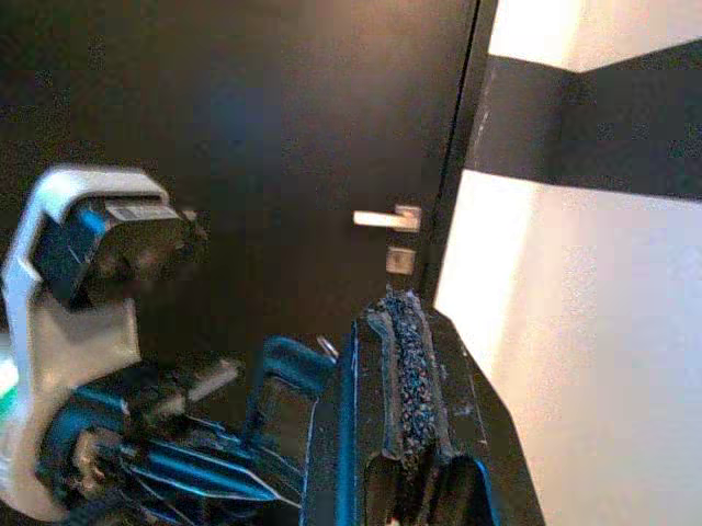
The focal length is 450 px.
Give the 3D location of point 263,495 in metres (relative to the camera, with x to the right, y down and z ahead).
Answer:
(-0.023, 0.063, 0.117)

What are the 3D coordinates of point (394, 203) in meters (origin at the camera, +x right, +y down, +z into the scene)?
(0.085, -0.109, 0.889)

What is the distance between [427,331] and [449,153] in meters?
0.840

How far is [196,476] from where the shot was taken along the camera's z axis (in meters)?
0.125

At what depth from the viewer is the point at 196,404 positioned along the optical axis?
0.162m

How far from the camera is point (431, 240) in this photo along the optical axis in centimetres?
91.0

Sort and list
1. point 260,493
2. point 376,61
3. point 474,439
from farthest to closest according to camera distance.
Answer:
point 376,61 > point 260,493 > point 474,439

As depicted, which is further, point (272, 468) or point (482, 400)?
point (272, 468)

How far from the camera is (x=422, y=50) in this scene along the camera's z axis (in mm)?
839

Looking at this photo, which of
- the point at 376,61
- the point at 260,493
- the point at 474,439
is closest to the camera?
the point at 474,439

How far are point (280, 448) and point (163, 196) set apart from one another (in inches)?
3.92

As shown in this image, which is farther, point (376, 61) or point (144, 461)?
point (376, 61)

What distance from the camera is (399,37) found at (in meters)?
0.832

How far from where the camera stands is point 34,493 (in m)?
0.145

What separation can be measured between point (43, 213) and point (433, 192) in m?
0.808

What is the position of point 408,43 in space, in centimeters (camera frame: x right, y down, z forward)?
(10.7, -40.6, 83.5)

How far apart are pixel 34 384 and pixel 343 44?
0.818m

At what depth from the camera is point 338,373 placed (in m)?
0.083

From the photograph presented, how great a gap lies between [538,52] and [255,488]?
95.8 centimetres

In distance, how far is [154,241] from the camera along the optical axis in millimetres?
156

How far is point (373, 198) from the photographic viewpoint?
2.901ft

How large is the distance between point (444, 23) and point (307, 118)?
31.4 cm

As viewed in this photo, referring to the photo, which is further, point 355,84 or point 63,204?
point 355,84
